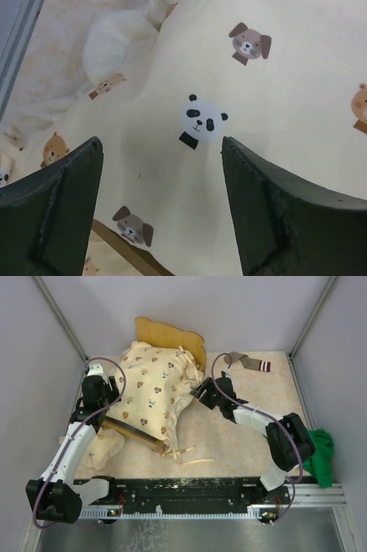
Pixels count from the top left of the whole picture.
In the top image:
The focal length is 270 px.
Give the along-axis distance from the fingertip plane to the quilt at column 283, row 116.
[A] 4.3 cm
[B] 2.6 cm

[B] 2.6 cm

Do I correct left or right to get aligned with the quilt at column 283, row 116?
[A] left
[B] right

[B] right

